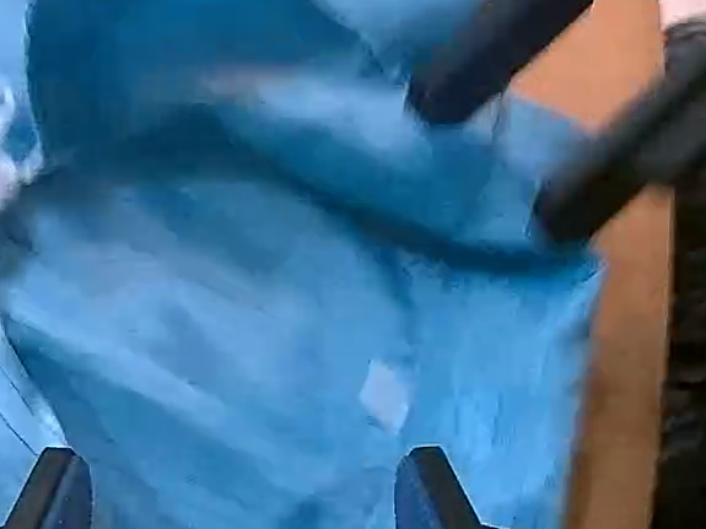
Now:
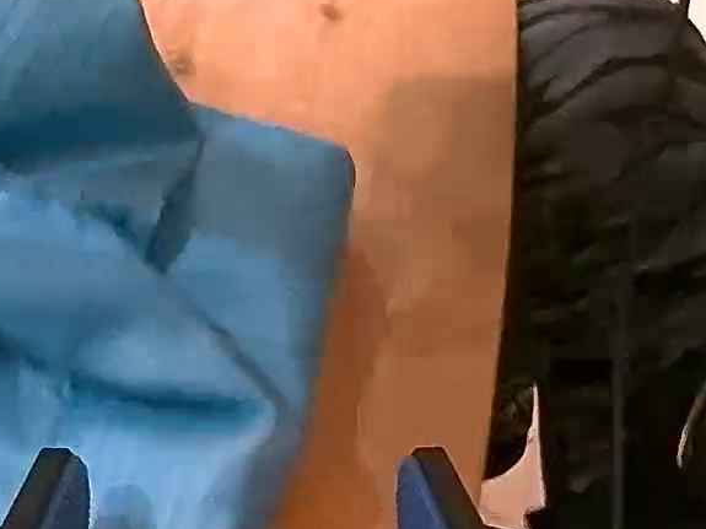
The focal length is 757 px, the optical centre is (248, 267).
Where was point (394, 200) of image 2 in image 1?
hidden
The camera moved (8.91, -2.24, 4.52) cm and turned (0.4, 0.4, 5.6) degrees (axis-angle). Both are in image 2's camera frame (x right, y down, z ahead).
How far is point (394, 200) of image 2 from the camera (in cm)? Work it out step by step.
Same point in image 1: hidden, so can't triangulate
Depth: about 24.7 cm
